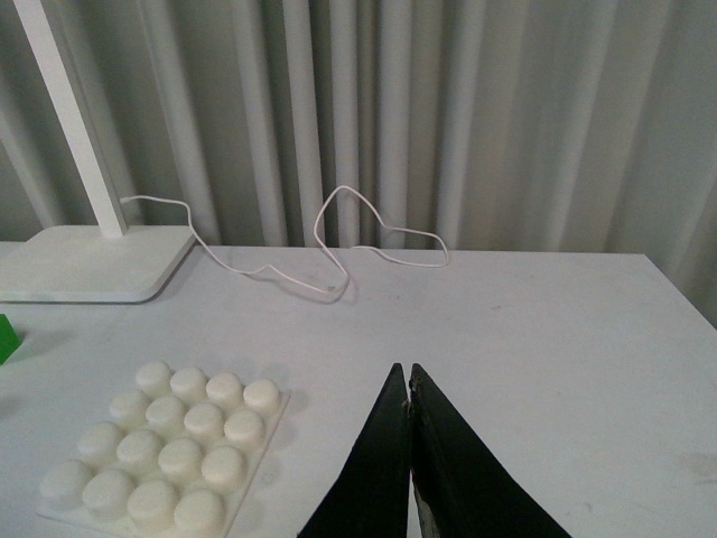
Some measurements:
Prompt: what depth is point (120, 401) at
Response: About 32.7 centimetres.

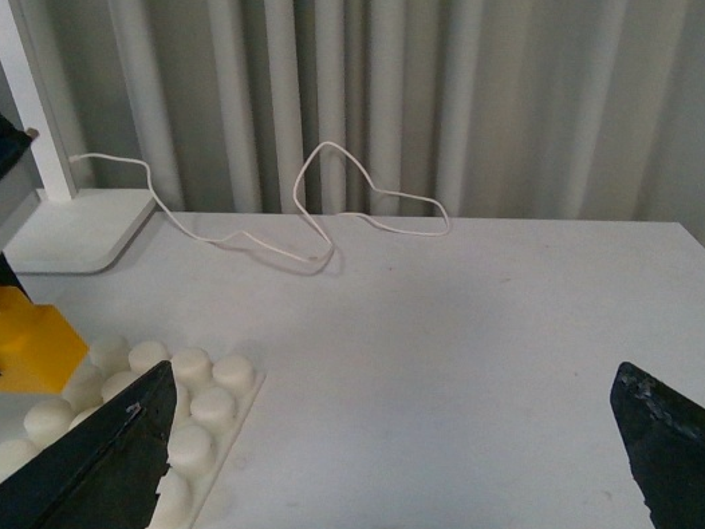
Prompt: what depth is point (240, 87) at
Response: About 55.5 centimetres.

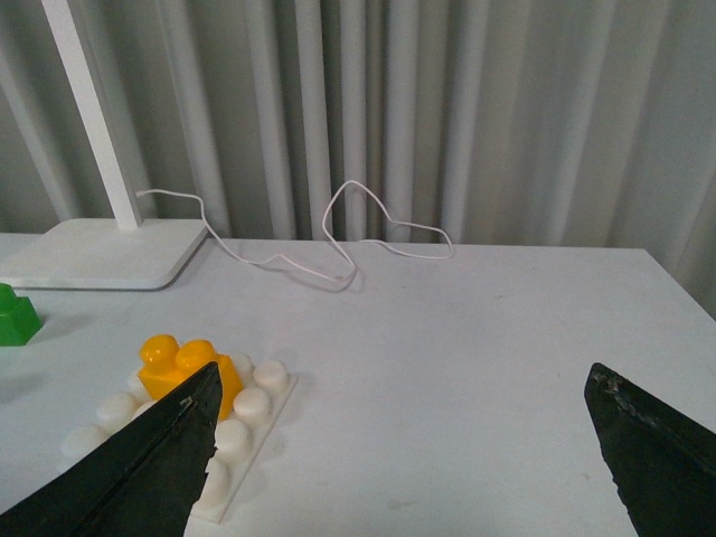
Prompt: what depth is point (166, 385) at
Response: About 30.0 centimetres.

